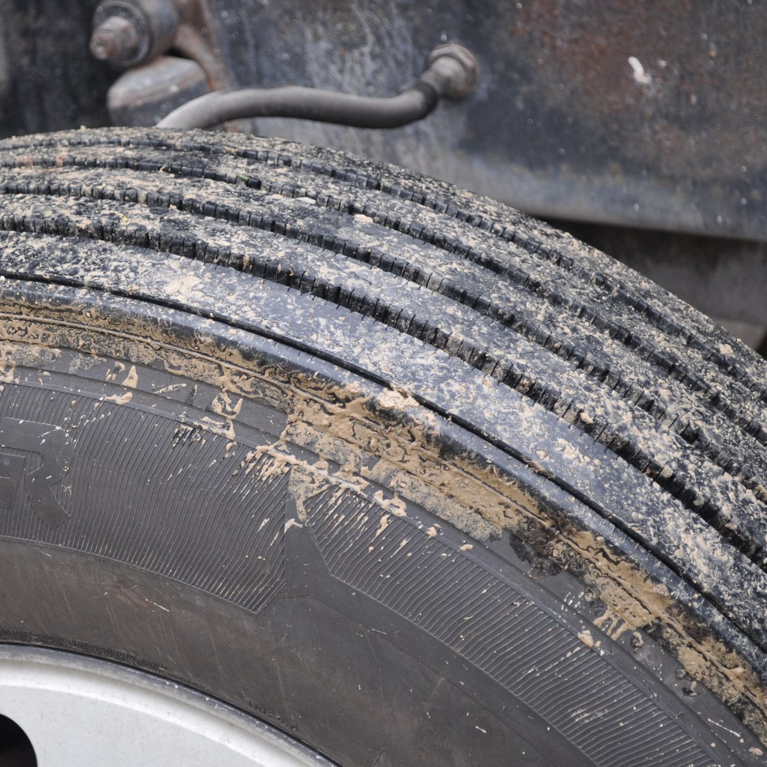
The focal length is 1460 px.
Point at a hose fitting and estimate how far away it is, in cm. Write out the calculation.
Position in the image: (337, 105)
Edge pixels: (157, 124), (476, 82)
Span in the image = √((476 − 157)² + (124 − 82)²) = 322 px
Actual span ≈ 25.5 cm
Depth = focal length × actual span / span in the image = 1460 × 25.5 / 322 = 115.6 cm
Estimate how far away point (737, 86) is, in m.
1.086
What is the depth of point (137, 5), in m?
1.203
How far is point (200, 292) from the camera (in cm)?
85.4
